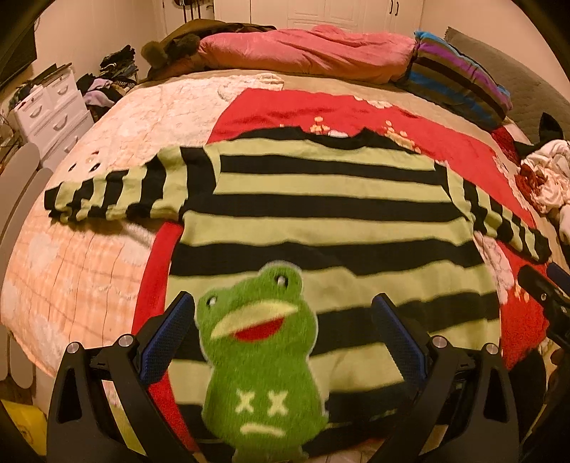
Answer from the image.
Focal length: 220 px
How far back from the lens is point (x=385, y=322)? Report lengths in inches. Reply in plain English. The camera sees point (x=385, y=322) at a depth of 3.6 in.
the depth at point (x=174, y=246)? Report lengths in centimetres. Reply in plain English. Seen from the camera, point (x=174, y=246) lies at a depth of 22.5 cm.
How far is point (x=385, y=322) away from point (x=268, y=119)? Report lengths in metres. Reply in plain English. Measured point to point, point (x=385, y=322) and point (x=268, y=119) are 0.407 m apart.
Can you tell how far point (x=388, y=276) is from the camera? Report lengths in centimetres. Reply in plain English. The range from the camera to point (x=388, y=276) is 22.1 cm.
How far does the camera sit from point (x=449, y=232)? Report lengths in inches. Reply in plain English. The distance between the lens and point (x=449, y=232) is 10.2 in.
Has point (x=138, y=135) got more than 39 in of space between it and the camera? no
